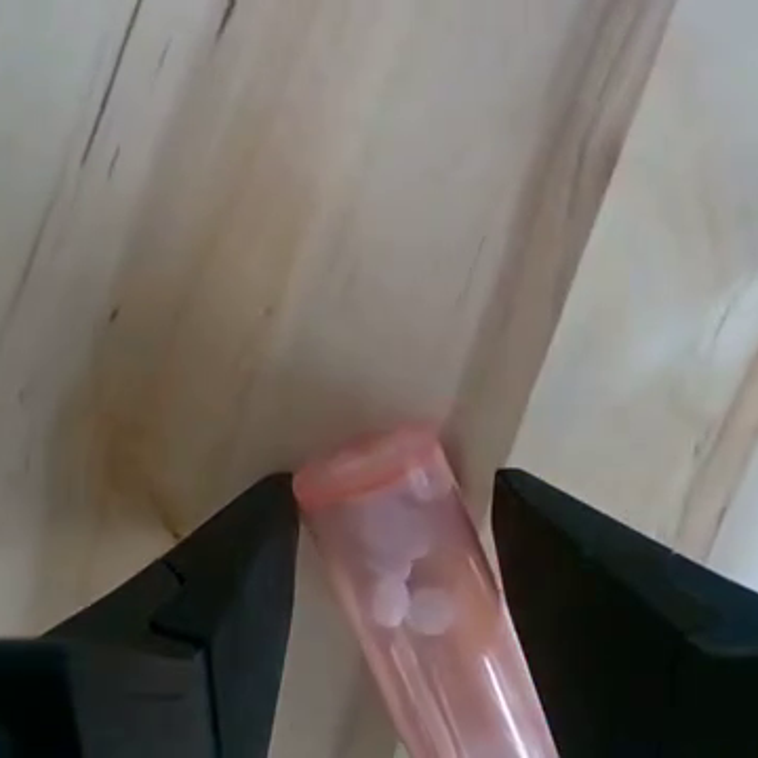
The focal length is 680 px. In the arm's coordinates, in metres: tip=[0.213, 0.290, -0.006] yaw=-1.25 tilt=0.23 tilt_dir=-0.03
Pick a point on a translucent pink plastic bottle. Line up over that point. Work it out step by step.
Translucent pink plastic bottle: pixel (415, 596)
Going straight down, the gripper lands at: (406, 496)
Gap right in the image ≈ 0.002 m
Gap up in the image ≈ -0.014 m
Image right, in the arm's axes = (cos(yaw), sin(yaw)) = (cos(-1.25), sin(-1.25)) = (0.315, -0.949)
Image up, in the arm's axes = (-sin(yaw), cos(yaw)) = (0.949, 0.315)
Move = gap right · image right + gap up · image up = 0.002 · (0.315, -0.949) + (-0.014) · (0.949, 0.315) = (-0.013, -0.006) m
Goal = tip + move = (0.213, 0.290) + (-0.013, -0.006) = (0.200, 0.284) m
Distance to move = √((-0.013)² + (-0.006)²) = 0.014 m
Lined up already (within 0.02 m)? 0.014 < 0.02, so yes
